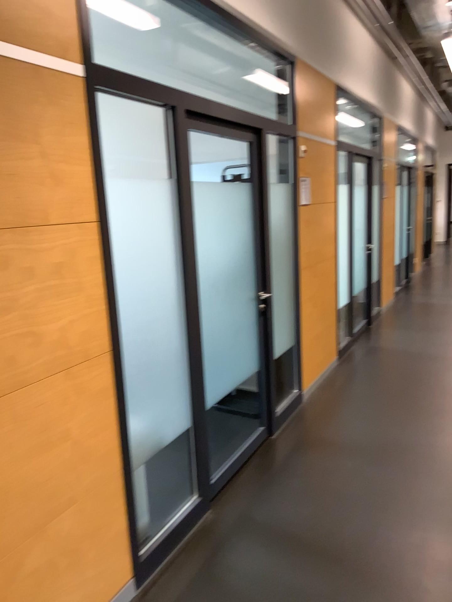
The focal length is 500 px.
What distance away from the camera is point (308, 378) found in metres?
4.44

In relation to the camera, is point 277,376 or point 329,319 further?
point 329,319

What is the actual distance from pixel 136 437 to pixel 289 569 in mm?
902

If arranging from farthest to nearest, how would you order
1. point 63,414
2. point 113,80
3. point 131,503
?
point 131,503 > point 113,80 > point 63,414

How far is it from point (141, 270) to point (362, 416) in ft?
7.61

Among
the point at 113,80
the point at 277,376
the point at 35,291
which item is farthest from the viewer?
the point at 277,376

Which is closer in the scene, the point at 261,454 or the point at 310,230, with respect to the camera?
the point at 261,454

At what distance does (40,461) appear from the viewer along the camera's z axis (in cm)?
168

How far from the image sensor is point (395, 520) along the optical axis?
2.53 meters

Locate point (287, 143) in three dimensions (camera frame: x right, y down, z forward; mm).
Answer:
(477, -1159, 3832)

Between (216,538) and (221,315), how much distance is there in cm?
119

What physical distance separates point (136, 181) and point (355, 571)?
1.96m

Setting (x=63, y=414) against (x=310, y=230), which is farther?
(x=310, y=230)

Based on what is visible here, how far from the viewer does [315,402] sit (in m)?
4.05

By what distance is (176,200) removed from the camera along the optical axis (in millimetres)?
2506

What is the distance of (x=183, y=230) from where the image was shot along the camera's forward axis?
2.55 metres

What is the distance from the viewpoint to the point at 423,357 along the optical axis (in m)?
4.95

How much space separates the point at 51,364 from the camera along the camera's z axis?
1.71 meters

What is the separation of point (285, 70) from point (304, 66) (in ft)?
0.72

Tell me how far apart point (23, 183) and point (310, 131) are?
3.08 metres

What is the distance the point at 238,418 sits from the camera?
145 inches

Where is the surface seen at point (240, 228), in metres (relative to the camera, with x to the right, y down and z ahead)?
(0.10, -0.42, 3.17)

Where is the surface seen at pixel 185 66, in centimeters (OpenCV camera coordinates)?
(-34, -199, 435)
